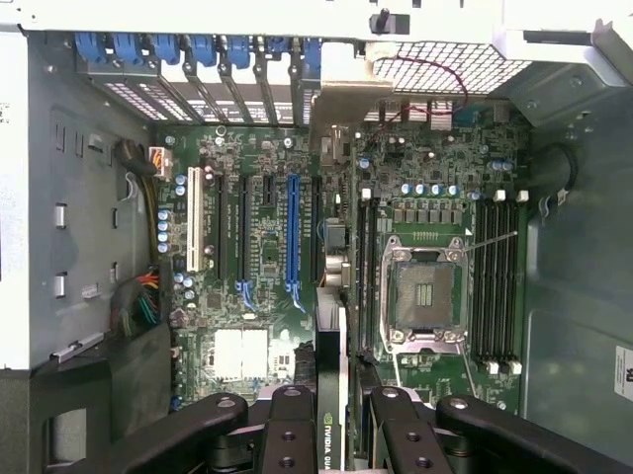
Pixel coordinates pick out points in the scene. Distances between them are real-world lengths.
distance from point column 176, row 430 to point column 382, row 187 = 0.28 metres
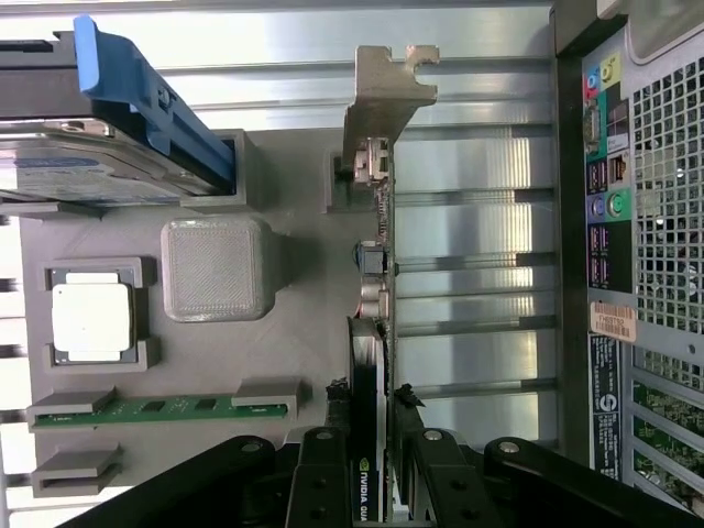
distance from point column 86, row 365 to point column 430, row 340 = 0.20 metres
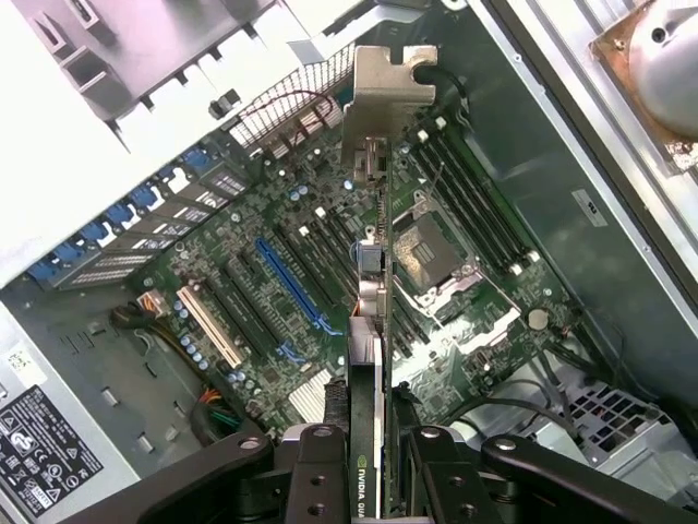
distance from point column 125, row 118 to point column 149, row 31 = 0.08 metres
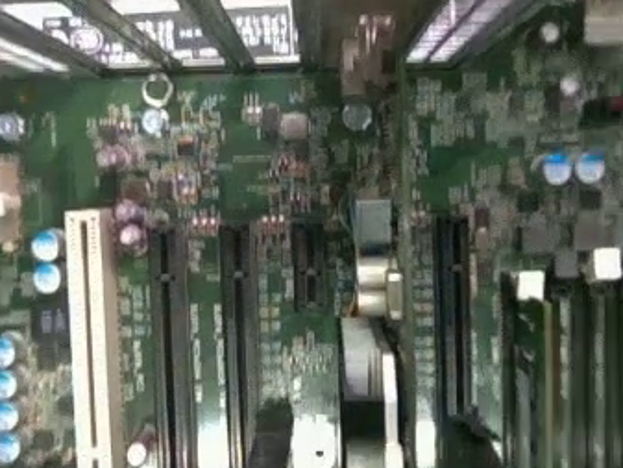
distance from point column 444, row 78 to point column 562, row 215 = 0.05 metres
